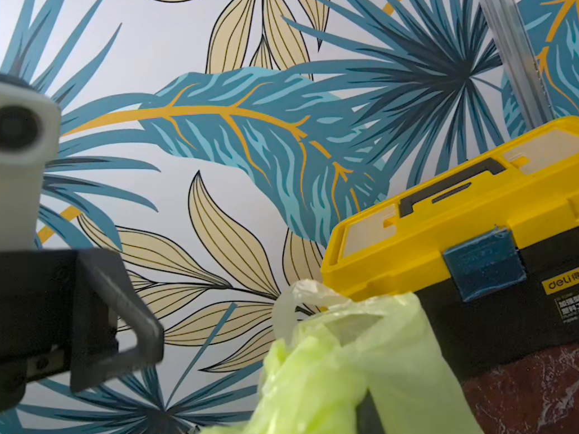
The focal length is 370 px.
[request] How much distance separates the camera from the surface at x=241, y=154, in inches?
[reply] 23 inches
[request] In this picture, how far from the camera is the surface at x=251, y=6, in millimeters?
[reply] 531 millimeters
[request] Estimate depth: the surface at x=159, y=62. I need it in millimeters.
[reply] 539 millimeters
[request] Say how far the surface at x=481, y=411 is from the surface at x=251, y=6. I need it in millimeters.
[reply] 552 millimeters
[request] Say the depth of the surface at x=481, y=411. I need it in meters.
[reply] 0.38 meters
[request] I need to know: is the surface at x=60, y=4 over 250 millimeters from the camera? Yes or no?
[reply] Yes
